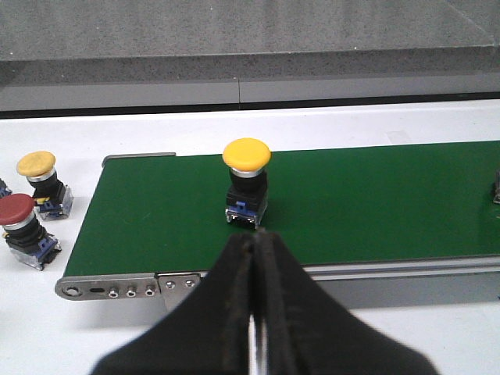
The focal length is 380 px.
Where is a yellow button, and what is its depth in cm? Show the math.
Position in the image: (247, 154)
Edges: (225, 147), (268, 161)
Span in the image = √((268 - 225)² + (161 - 147)²) = 45 px
Actual span ≈ 3.6 cm
Distance from the camera = focal length · actual span / span in the image = 380 · 3.6 / 45 = 30.4 cm
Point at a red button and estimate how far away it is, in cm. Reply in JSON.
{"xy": [16, 206], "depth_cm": 35.6}
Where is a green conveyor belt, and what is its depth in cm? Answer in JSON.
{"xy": [416, 201], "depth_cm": 36.0}
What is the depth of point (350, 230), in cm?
33.5
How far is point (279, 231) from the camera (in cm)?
33.5
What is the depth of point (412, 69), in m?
0.570
